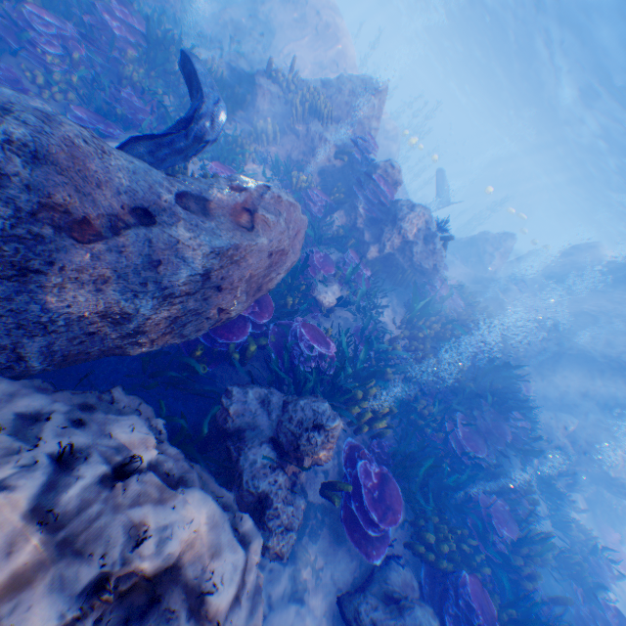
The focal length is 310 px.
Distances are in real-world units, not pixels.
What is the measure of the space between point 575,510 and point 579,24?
22670mm

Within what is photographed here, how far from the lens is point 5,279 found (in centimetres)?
281

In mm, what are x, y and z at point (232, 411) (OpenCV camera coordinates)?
(-1175, 1432, 4559)

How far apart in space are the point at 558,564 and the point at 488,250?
16.2 meters

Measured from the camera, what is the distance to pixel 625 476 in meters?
13.0

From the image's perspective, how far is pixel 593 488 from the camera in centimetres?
1480

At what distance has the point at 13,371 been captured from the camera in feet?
9.81

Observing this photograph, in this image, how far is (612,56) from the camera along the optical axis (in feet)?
49.0

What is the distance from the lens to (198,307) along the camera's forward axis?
4387 millimetres

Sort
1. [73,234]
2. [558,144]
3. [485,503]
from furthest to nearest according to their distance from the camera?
[558,144] → [485,503] → [73,234]

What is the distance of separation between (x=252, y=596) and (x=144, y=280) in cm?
331

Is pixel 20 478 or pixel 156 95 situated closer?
pixel 20 478

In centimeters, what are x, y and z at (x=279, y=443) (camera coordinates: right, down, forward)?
(-49, 188, 450)

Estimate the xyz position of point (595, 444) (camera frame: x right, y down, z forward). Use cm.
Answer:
(1219, 568, 1352)

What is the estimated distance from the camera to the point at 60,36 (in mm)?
6809

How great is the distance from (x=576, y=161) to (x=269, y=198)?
114 ft

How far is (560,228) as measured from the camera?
55281 millimetres

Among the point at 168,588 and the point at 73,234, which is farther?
the point at 73,234

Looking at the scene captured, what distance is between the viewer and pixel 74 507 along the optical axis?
1.73 meters

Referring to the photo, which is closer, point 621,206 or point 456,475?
point 456,475

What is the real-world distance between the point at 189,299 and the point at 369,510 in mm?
4438

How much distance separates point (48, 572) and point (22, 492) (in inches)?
16.6

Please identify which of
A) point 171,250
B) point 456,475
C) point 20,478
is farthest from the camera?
point 456,475
